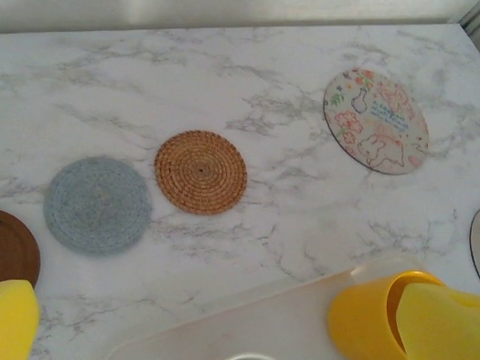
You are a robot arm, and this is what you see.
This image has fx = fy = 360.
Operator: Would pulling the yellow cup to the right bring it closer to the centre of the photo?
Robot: no
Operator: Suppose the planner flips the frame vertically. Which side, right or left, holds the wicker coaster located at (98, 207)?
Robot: left
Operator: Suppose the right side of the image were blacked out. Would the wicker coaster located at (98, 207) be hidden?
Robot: no
